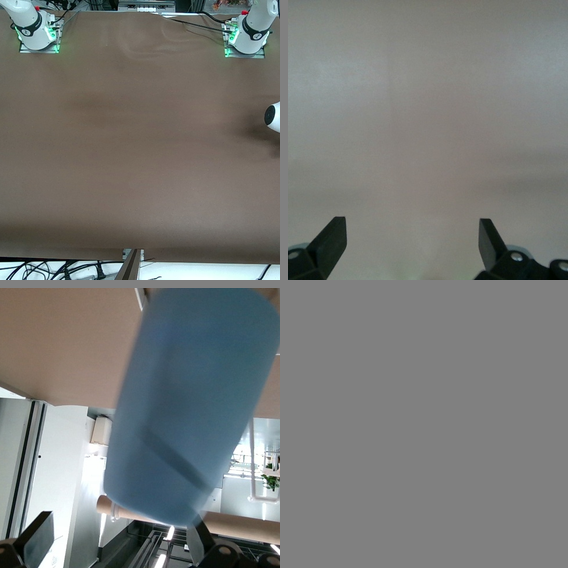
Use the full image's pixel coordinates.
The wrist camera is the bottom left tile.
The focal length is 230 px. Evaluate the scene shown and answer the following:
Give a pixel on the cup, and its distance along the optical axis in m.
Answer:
(192,404), 0.095 m

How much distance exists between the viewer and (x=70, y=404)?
1.972 feet

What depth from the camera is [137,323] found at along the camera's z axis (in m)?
0.218

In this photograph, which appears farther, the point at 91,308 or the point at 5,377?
the point at 5,377

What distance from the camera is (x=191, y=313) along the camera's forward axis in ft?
0.309

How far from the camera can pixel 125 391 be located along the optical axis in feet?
0.358

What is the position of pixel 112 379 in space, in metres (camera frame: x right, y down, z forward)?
(-0.045, -0.081, 0.377)

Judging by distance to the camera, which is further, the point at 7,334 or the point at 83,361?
the point at 83,361

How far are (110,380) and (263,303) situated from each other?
1.026 feet

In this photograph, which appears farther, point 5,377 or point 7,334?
point 5,377

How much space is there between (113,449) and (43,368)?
12.15 inches

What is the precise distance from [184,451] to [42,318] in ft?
0.693

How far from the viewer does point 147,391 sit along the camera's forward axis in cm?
9.9

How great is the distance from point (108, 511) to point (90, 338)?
189mm

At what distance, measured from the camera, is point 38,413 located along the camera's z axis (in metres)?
0.620

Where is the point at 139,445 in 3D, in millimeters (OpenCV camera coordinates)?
(0, 8, 101)

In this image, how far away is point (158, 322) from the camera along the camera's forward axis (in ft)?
0.327

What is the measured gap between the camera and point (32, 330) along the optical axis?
25.2cm
